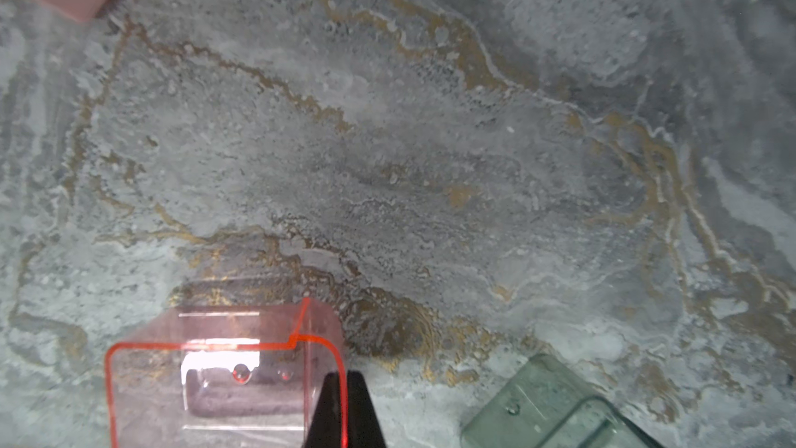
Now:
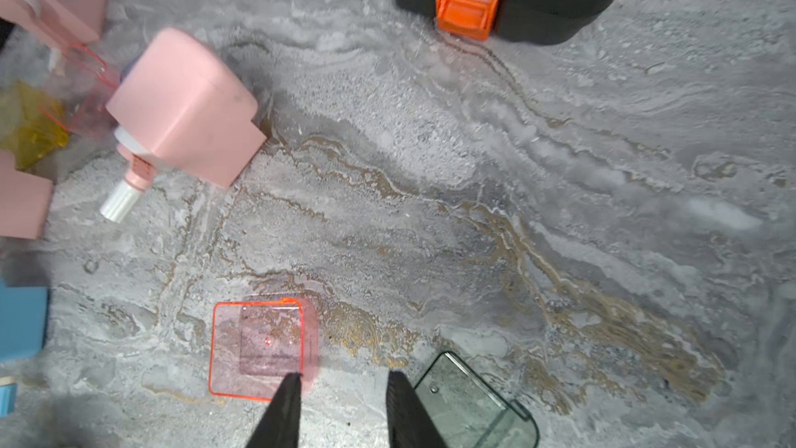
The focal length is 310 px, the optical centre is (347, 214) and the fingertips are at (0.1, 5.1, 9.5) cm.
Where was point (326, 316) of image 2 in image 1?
[345, 312]
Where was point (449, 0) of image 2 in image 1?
out of view
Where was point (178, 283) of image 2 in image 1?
out of view
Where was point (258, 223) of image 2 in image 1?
[185, 122]
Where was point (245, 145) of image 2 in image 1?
out of view
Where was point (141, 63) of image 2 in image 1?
out of view
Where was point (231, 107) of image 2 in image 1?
out of view
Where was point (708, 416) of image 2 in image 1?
out of view
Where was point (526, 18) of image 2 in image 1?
out of view
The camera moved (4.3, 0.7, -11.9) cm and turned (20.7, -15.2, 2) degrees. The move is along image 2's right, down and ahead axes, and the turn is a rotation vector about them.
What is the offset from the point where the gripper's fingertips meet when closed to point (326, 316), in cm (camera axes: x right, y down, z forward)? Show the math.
Match in image 1: (345, 312)
Lens distortion: small
Corrected for the turn = (345, 312) rotated by (-20.7, 15.2, -2) degrees = (446, 465)
Shift in y = 465 − 316 = 149 px
Pixels from centre = 465 − 214 = 251 px
Depth = (focal length × move down − pixels from centre × move ahead) ÷ shift = (310 × 0.7 − 251 × (-11.9)) ÷ 149 = (217 − (-2986.9)) ÷ 149 = 3203.9 ÷ 149 = 21.5 cm
Right of the camera ≈ -1.4 cm
Down from the camera ≈ 6.5 cm
Offset = (right, down, depth) − fingertips = (-1.4, 6.5, 21.5) − (0.1, 5.1, 9.5) = (-1.5, 1.4, 12.0) cm
Between the fingers? no
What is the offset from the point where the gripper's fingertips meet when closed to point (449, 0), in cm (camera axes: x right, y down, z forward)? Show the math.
Match in image 1: out of view, so can't triangulate
Depth by eye ≈ 19.5 cm
Right of the camera ≈ 6.4 cm
Down from the camera ≈ -12.6 cm
Offset = (right, down, depth) − fingertips = (6.4, -12.6, 19.5) − (0.1, 5.1, 9.5) = (6.3, -17.7, 10.0) cm
Between the fingers? no
